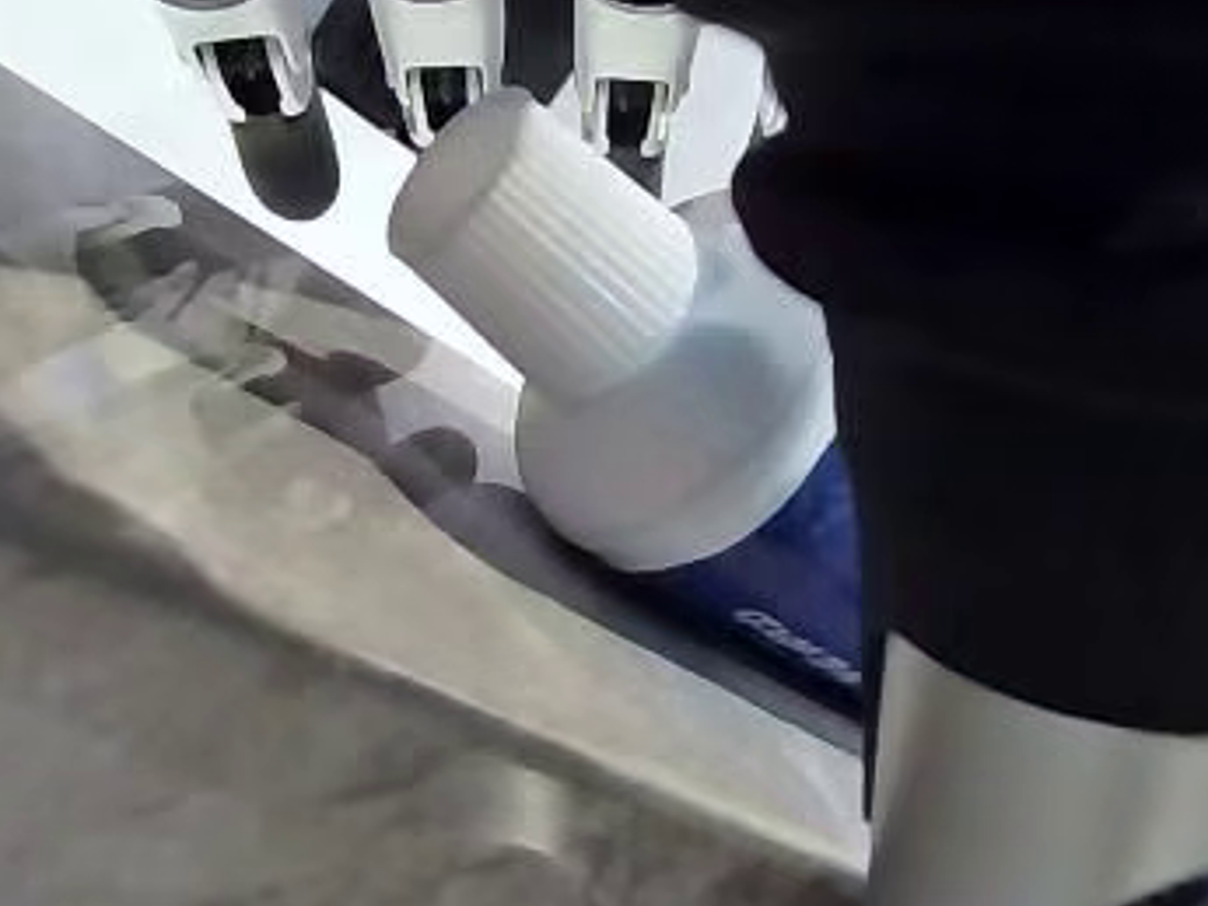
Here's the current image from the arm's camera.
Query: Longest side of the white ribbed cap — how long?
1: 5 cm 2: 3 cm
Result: 2: 3 cm
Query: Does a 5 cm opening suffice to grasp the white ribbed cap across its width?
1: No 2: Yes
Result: 2: Yes
